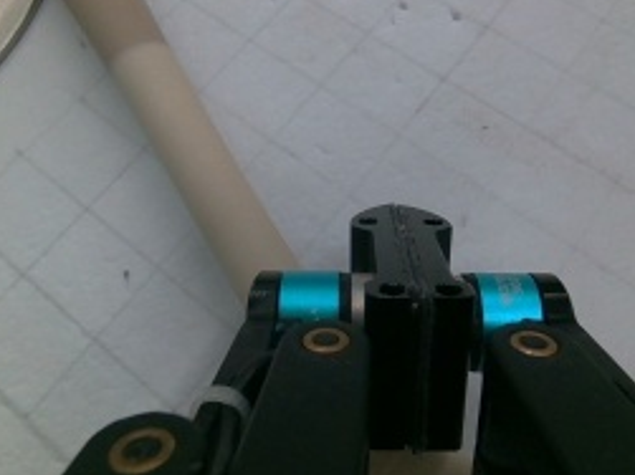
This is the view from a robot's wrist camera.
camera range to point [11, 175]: 13.6 cm
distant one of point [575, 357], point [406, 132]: Point [406, 132]
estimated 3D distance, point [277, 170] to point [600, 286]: 7.7 cm
